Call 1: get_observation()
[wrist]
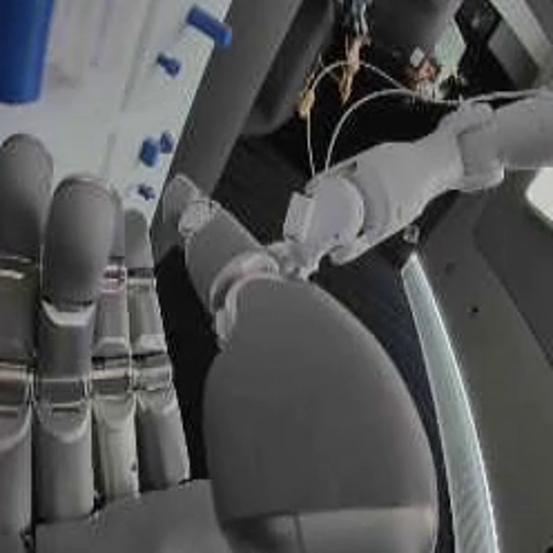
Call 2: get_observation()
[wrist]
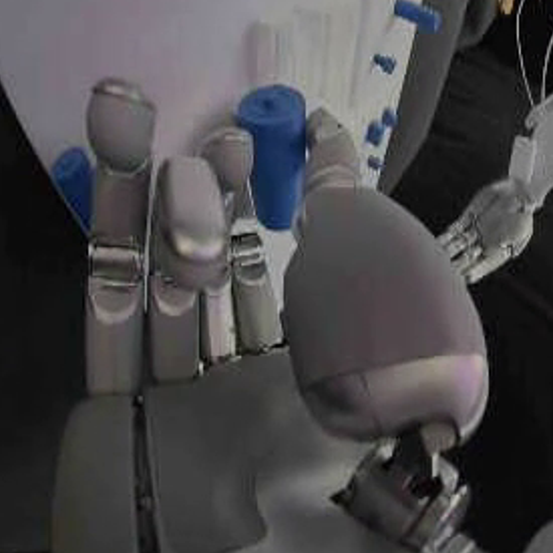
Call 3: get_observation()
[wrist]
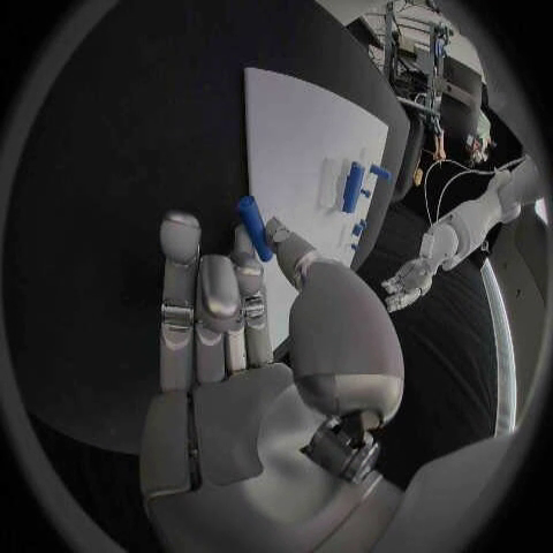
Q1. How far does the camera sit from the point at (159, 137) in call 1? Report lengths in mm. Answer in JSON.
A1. {"value_mm": 310}

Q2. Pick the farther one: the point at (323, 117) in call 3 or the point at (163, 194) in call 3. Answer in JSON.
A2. {"value": "point at (323, 117) in call 3"}

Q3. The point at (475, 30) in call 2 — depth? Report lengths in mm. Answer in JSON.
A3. {"value_mm": 875}

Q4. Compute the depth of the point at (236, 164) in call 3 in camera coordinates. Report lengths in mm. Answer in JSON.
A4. {"value_mm": 110}

